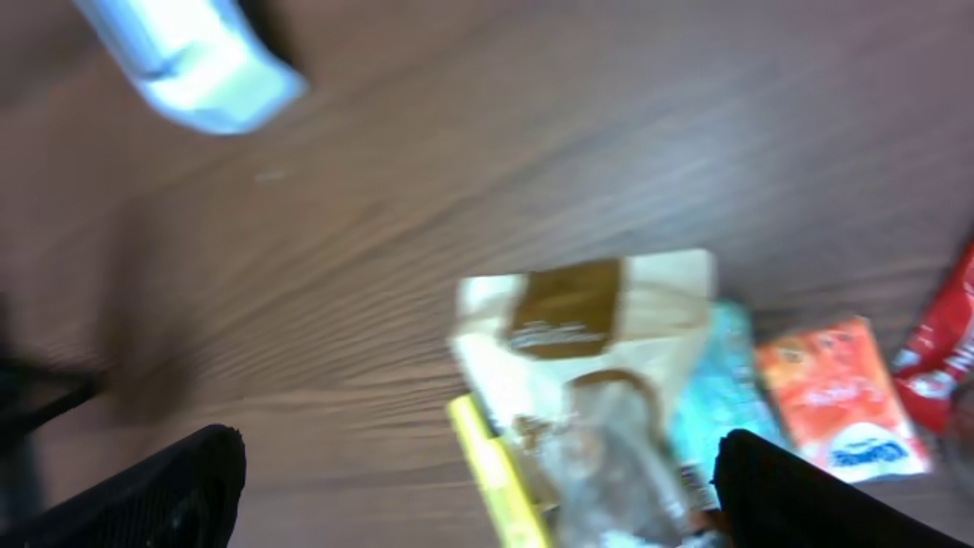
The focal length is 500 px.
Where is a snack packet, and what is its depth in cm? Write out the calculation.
Pixel: (819, 366)
Endpoints: (806, 332), (872, 476)
Span in the image = √((872 − 806)² + (476 − 332)²) = 158 px
Physical span ≈ 7.3 cm
Distance = focal length × physical span / span in the image = 500 × 7.3 / 158 = 23.1 cm
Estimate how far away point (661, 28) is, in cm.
28.3
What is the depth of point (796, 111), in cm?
25.9
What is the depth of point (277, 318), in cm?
40.4
